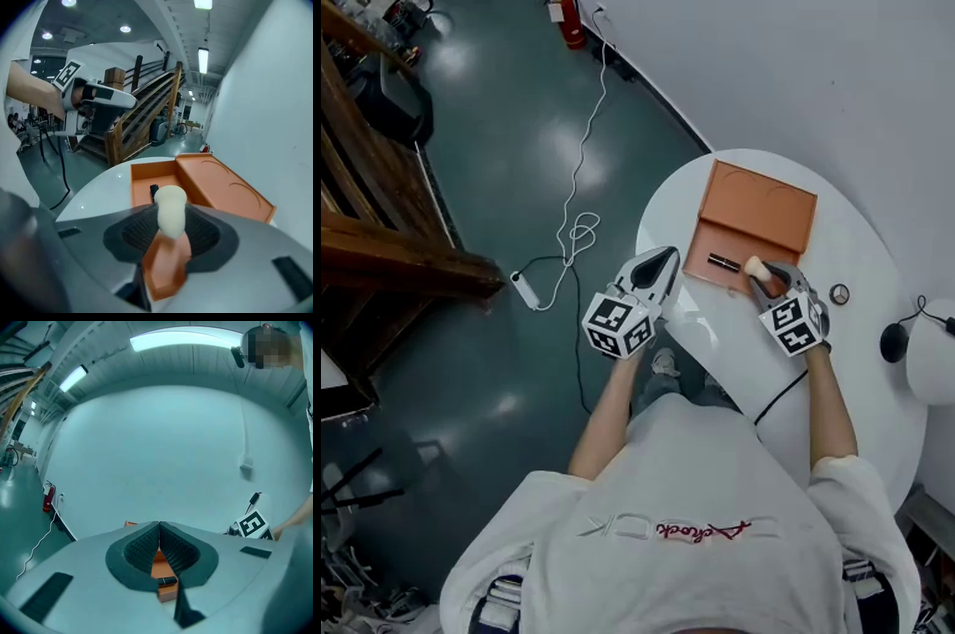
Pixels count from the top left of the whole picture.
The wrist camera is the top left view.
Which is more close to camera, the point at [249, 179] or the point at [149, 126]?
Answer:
In the comparison between the point at [249, 179] and the point at [149, 126], the closer to the camera is the point at [249, 179].
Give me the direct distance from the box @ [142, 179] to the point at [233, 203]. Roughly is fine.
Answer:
The distance separating the box @ [142, 179] and the point at [233, 203] is roughly 224 millimeters.
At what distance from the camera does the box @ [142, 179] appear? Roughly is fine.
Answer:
The depth of the box @ [142, 179] is 258 millimeters.
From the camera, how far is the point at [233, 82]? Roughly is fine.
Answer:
The distance from the camera to the point at [233, 82] is 919 millimeters.
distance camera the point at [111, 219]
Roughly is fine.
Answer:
Looking through the camera, the point at [111, 219] is about 65 millimeters away.
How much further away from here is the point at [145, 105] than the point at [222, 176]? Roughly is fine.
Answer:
From the camera, the point at [145, 105] is more distant than the point at [222, 176] by 1378 millimeters.
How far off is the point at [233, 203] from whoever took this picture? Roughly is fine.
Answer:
The depth of the point at [233, 203] is 119 millimeters.
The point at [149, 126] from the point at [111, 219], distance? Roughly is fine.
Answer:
The point at [149, 126] and the point at [111, 219] sit about 2032 millimeters from each other.
